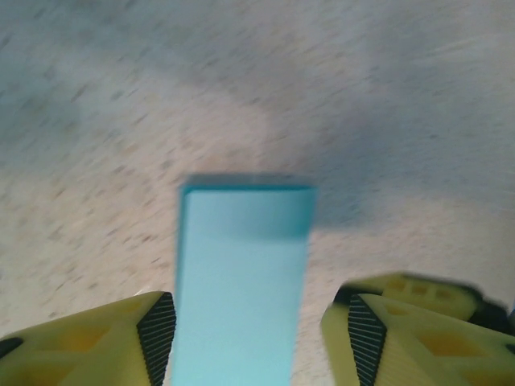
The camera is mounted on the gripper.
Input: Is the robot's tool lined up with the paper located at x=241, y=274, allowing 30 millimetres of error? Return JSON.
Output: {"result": false}
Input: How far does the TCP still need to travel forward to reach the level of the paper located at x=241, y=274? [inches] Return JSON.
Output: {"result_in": 3.4}
